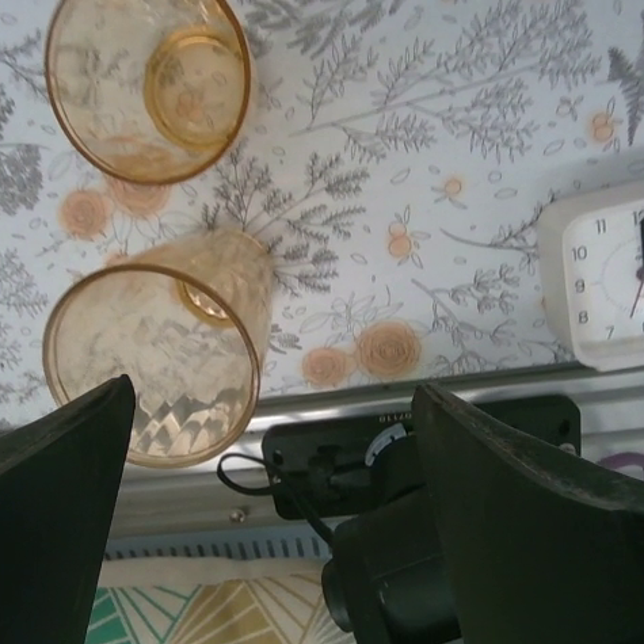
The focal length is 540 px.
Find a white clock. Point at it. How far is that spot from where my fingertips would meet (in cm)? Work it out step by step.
Where the fingertips would meet: pixel (271, 391), depth: about 14.9 cm
White clock: pixel (635, 278), depth: about 27.0 cm
Ahead = object depth - fingertip depth = 27.0 - 14.9 = 12.1 cm
Right of the fingertips: about 18.4 cm
Down from the fingertips: about -4.2 cm
Straight-line distance = sqrt(ahead^2 + right^2 + down^2) = sqrt(12.1^2 + 18.4^2 + (-4.2)^2) = 22.4 cm
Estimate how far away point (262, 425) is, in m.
0.360
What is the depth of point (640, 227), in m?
0.261
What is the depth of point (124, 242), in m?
0.326
